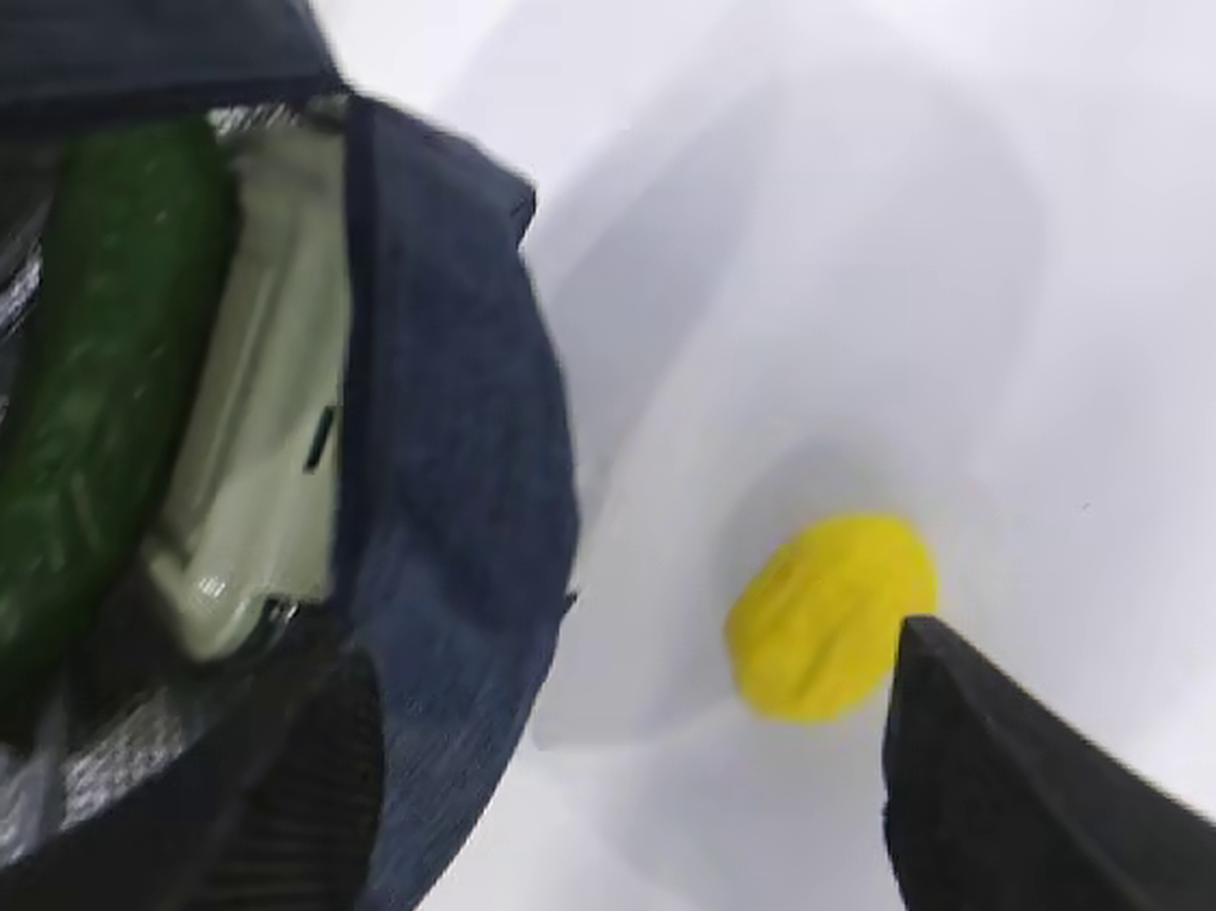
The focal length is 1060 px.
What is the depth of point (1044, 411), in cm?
32.2
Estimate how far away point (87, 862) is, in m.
0.073
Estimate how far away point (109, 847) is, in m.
0.075
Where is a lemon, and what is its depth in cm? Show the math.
Position in the image: (830, 618)
Edge pixels: (751, 709), (908, 522)
Apparent size = √((908 − 751)² + (709 − 522)²) = 244 px
Real size ≈ 7.8 cm
Depth = focal length × real size ÷ apparent size = 1060 × 7.8 ÷ 244 = 33.9 cm
